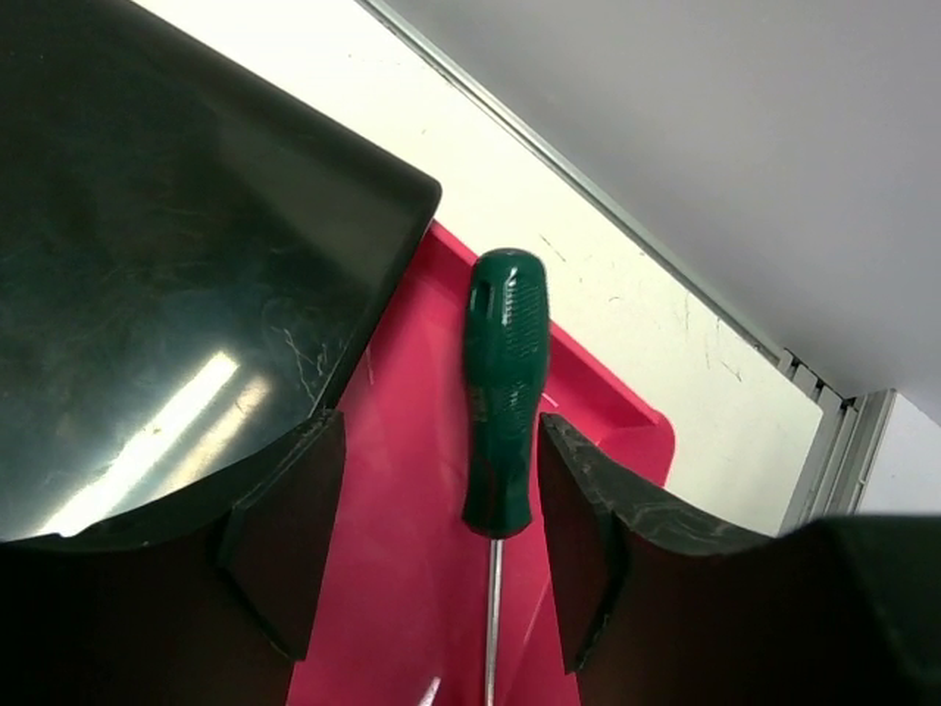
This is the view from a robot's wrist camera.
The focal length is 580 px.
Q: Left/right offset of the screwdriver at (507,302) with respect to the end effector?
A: 2.1 centimetres right.
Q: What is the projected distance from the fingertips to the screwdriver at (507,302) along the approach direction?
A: Approx. 5.2 centimetres.
